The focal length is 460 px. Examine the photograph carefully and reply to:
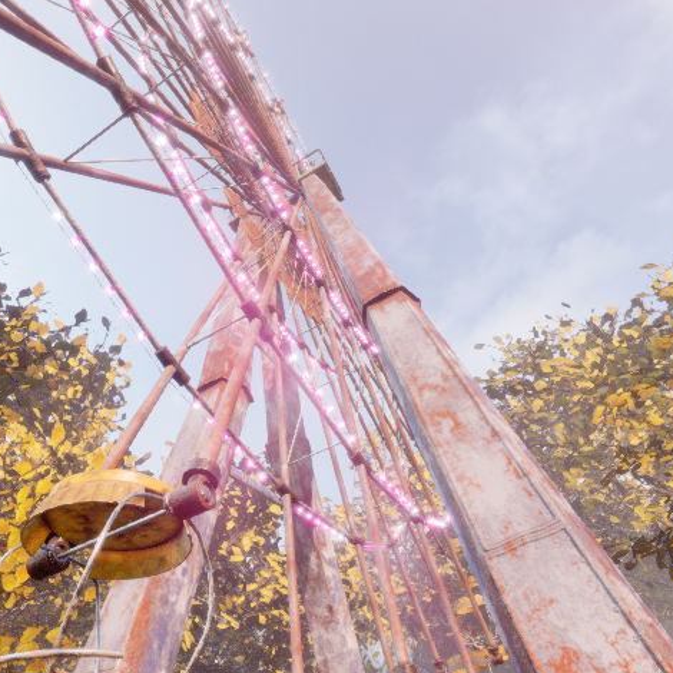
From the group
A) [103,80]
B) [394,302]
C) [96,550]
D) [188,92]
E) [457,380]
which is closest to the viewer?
[96,550]

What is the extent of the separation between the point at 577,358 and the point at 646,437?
15384 mm

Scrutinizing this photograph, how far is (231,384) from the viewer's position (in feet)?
20.0

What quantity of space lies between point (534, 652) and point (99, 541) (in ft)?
14.5

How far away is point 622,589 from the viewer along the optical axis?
4.96 m

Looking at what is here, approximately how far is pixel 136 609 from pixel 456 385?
23.3ft

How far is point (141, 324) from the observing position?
845cm

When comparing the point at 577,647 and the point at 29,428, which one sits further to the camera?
the point at 29,428

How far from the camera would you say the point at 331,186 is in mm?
23131

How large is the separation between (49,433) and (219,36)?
34.2 meters

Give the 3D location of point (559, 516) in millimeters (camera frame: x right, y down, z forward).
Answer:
(2706, 2229, 5692)

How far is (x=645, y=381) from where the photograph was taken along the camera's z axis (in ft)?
62.7

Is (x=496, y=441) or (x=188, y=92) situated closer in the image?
(x=496, y=441)

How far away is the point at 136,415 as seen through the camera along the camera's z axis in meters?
7.03

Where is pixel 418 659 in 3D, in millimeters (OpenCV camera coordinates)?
(9872, 39218, 53113)

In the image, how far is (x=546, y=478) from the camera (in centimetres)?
667

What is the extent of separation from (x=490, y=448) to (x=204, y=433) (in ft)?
24.9

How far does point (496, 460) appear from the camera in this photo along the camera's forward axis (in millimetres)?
6792

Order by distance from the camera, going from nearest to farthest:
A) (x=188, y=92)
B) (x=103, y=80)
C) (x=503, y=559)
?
(x=503, y=559) < (x=103, y=80) < (x=188, y=92)

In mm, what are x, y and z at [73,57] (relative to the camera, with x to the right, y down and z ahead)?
(-3555, -3711, 6242)

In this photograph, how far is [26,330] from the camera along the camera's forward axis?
16.4m

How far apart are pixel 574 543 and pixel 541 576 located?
1.81ft

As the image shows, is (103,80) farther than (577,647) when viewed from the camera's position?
Yes
